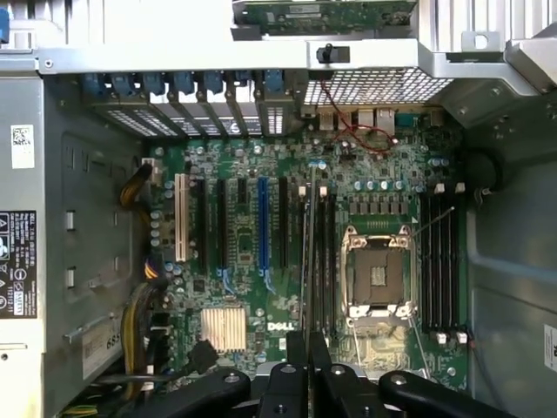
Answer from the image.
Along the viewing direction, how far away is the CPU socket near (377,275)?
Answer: 13.7 inches.
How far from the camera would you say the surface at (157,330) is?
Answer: 13.2 inches.
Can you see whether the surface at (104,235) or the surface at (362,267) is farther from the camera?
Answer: The surface at (362,267).
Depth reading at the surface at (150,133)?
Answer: 12.9 inches.
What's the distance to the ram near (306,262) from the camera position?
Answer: 13.7 inches.
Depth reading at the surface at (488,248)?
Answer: 12.5 inches.
